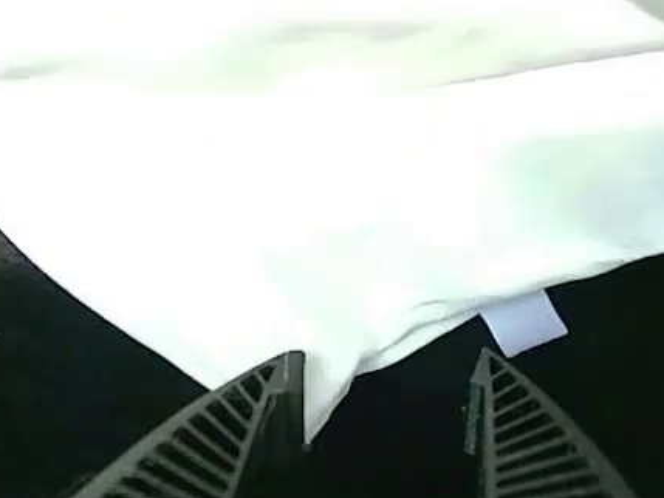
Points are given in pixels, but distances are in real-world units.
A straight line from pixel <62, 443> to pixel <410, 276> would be 91 mm long.
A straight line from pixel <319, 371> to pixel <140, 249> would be 46 mm long.
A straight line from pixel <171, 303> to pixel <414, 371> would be 54 mm long.
